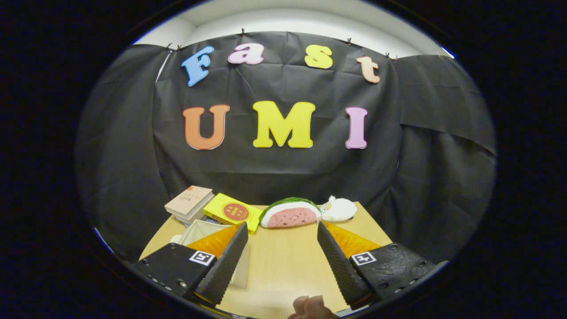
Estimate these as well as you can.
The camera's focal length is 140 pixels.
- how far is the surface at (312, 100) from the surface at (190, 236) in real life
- 90.3 centimeters
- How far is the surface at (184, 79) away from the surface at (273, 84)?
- 63.5 centimeters
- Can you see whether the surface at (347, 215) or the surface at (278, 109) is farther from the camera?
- the surface at (278, 109)
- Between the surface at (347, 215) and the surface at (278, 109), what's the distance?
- 70.8 centimeters
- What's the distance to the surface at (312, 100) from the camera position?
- 70.5 centimeters
